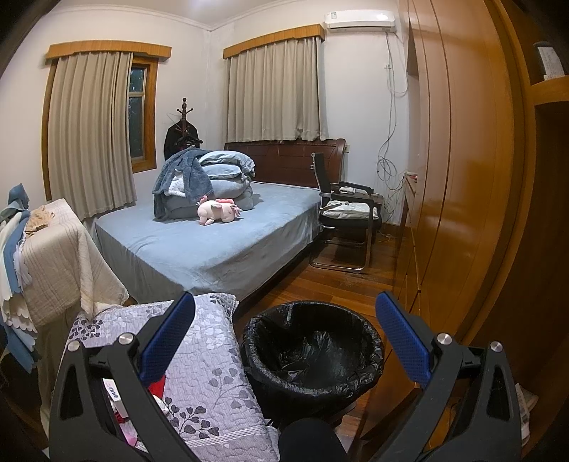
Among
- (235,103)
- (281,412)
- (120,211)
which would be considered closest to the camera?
(281,412)

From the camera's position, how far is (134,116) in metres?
2.05

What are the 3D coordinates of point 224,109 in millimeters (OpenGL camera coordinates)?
(-904, 1816, -2738)

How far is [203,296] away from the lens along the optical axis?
666 millimetres

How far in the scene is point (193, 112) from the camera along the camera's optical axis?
269.9 centimetres

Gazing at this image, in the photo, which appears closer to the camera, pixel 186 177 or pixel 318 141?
pixel 186 177

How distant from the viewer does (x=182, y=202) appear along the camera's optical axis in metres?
1.53

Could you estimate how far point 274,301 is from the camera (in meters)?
1.38

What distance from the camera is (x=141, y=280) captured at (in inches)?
43.42

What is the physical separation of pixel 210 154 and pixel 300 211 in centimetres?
85.9

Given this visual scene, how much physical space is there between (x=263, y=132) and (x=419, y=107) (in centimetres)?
193.4

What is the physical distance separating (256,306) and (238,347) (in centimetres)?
82.2

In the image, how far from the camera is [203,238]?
1189mm

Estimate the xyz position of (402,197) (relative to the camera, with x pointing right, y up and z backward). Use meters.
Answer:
(1.302, 0.400, -2.167)

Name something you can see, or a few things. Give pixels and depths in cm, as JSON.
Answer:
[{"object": "bin", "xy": [313, 345], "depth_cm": 61.9}]

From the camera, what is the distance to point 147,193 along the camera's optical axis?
2491 mm

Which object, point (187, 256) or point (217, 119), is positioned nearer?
point (187, 256)

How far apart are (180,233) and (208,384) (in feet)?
3.58
